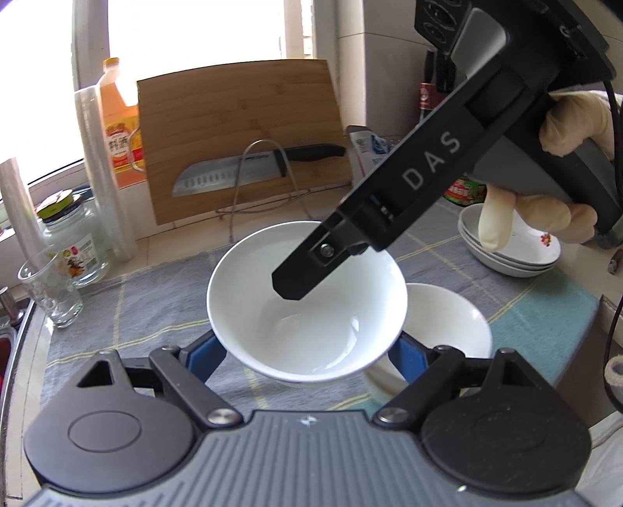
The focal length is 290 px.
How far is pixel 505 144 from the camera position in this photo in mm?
89

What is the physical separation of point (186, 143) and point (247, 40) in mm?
358

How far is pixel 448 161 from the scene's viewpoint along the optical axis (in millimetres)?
69

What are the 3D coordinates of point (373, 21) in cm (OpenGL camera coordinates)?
(14.4, 52.3, -45.8)

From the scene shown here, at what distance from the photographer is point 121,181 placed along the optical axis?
43.1cm

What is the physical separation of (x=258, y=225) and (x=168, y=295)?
0.683 feet

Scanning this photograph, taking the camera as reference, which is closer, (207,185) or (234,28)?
(207,185)

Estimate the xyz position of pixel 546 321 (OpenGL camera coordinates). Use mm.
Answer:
(306, -76, -273)

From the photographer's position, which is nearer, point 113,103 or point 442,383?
point 442,383

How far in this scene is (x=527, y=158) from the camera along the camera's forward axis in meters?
0.090

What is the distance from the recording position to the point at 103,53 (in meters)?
0.346

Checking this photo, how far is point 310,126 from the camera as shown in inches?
18.86

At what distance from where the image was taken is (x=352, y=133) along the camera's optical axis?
54.6cm

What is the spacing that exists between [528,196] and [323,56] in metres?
0.639

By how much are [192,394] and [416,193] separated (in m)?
0.082

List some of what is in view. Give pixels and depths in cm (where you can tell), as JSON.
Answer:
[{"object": "knife", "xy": [249, 172], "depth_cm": 44.7}, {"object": "plain white bowl", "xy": [308, 308]}, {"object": "bamboo cutting board", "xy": [238, 137], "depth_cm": 43.6}]

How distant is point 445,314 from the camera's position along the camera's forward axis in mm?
220

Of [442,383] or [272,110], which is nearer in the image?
[442,383]
